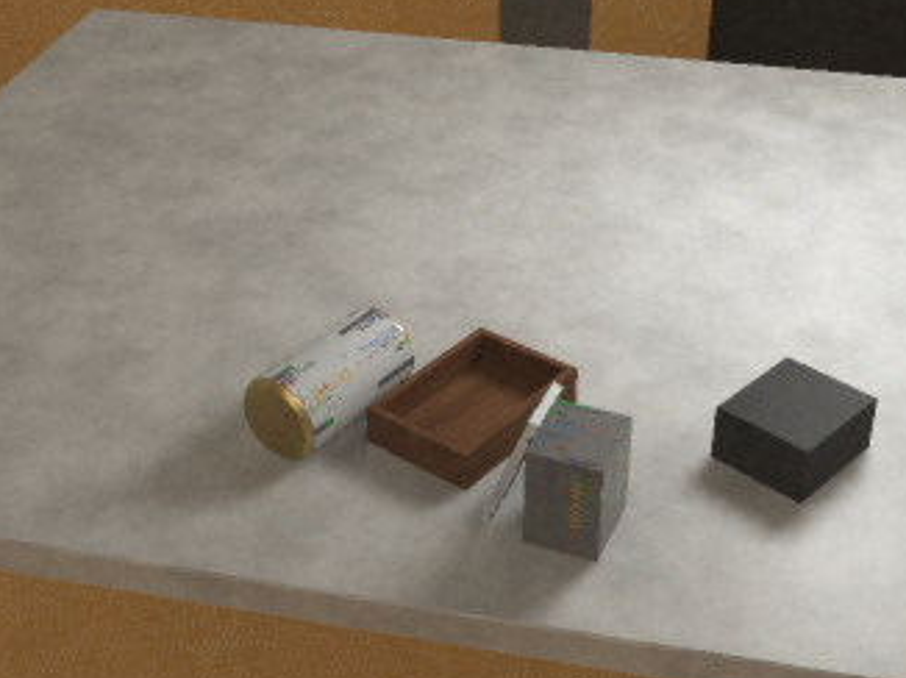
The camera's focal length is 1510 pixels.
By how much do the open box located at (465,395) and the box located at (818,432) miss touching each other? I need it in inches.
4 inches
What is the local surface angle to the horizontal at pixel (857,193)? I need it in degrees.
0°
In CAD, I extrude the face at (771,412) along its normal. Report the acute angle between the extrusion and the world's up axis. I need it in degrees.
0°
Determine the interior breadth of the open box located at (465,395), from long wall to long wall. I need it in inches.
3 inches
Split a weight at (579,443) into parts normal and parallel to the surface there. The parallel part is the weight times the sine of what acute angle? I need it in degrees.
0°
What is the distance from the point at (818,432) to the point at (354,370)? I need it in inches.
13 inches
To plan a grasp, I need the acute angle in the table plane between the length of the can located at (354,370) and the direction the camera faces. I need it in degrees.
37°
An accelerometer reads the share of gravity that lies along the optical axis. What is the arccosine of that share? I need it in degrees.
56°
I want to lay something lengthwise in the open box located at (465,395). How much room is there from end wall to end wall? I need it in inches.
5 inches
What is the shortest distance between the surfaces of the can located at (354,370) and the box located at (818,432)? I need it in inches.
9 inches
